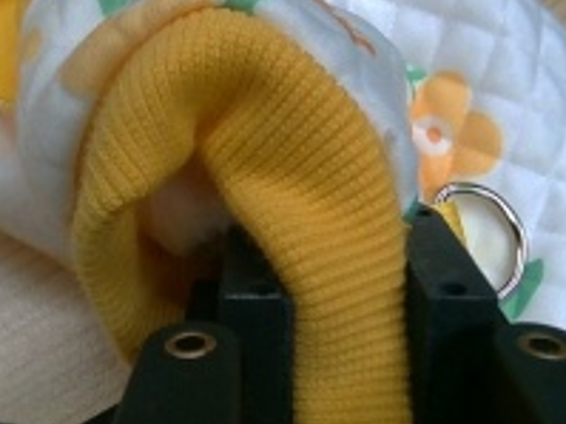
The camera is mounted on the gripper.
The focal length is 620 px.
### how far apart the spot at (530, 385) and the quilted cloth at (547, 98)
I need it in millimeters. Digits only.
78

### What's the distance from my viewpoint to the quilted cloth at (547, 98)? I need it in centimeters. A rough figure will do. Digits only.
12

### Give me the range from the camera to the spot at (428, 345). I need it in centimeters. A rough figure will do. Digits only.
8

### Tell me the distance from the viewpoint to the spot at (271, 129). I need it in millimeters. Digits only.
77

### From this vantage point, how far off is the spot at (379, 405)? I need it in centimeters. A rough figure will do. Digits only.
8

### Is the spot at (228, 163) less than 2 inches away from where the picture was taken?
no

